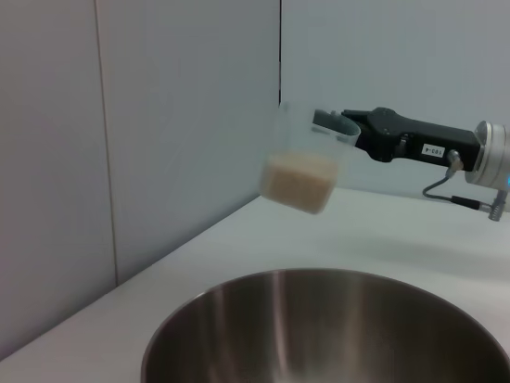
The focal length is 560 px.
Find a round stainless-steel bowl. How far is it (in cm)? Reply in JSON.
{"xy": [281, 326], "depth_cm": 44.2}
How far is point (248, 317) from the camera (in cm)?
43.2
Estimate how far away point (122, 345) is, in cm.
50.7
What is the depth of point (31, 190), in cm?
50.2
